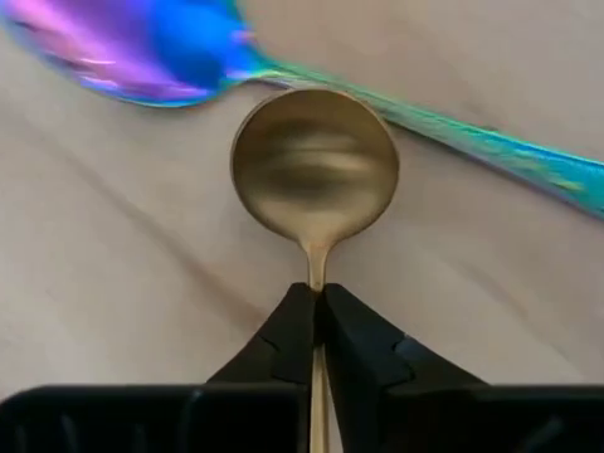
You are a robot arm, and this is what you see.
The camera is separated from the gold spoon @ (x=313, y=159) by 0.102 meters.
The distance from the camera to point (x=136, y=279) comes out to 0.120 meters.
Between point (x=257, y=324) and point (x=349, y=398), the one lying at greater depth is point (x=257, y=324).
The straight-line distance between point (x=97, y=287) and the gold spoon @ (x=313, y=159) is 0.076 meters.
